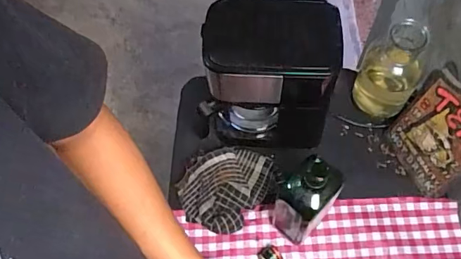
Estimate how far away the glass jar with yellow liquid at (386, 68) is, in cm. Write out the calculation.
Edges: (411, 18), (372, 117)
Real size ≈ 19.0 cm
Apparent size = √((411 − 372)² + (117 − 18)²) = 106 px
Focal length ≈ 440 px
Distance from the camera = focal length × real size ÷ apparent size = 440 × 19.0 ÷ 106 = 78.9 cm
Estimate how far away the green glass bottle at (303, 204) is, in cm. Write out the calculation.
Edges: (329, 164), (279, 230)
Real size ≈ 12.5 cm
Apparent size = √((329 − 279)² + (230 − 164)²) = 83 px
Distance from the camera = focal length × real size ÷ apparent size = 440 × 12.5 ÷ 83 = 66.3 cm
